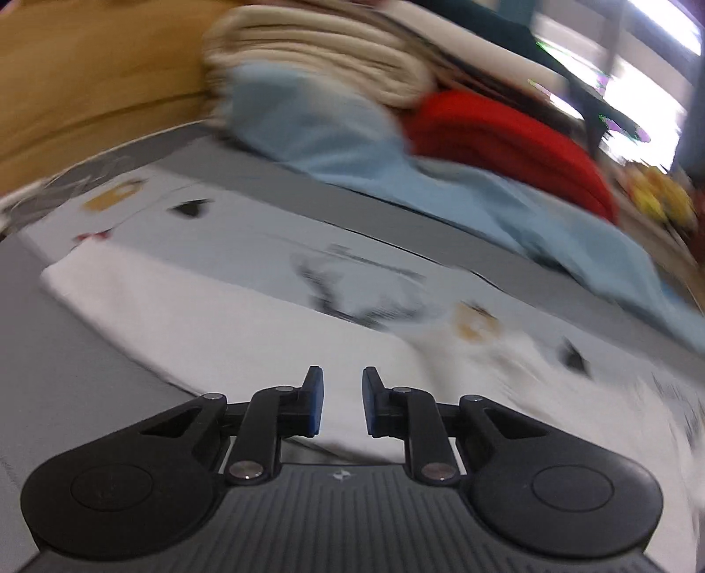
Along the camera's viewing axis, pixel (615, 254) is 52.7cm out.
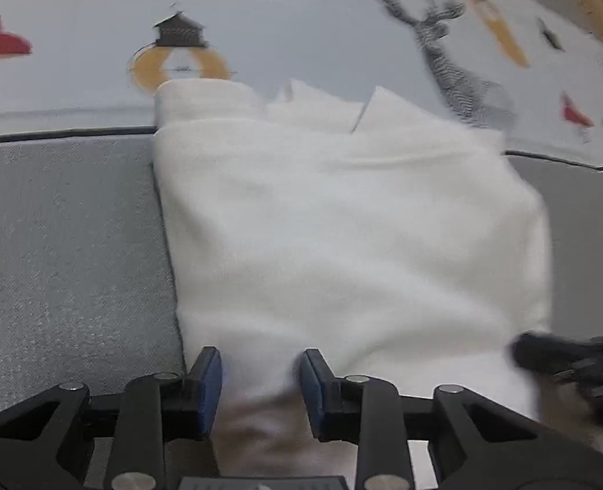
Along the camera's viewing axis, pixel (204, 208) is 16.4cm out.
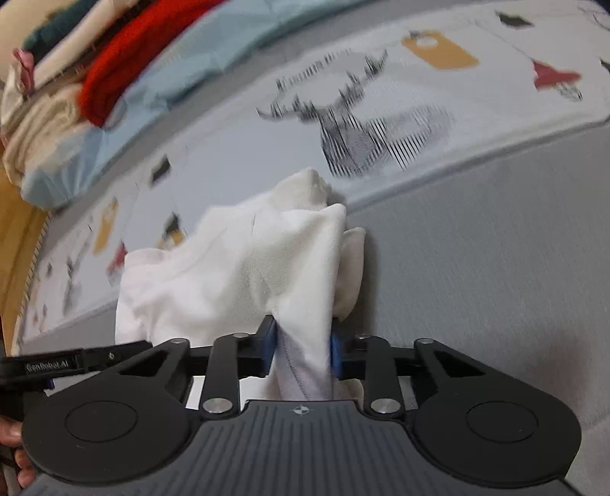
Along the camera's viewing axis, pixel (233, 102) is 40.1cm out.
